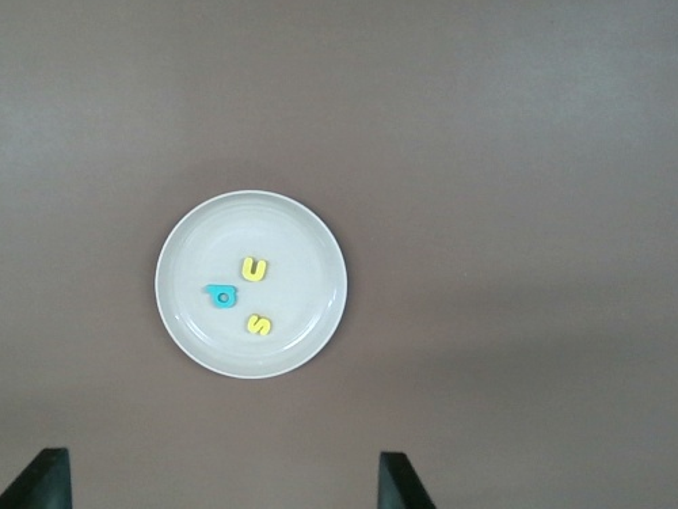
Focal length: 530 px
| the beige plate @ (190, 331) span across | 20.0 centimetres |
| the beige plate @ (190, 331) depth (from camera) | 56.6 centimetres |
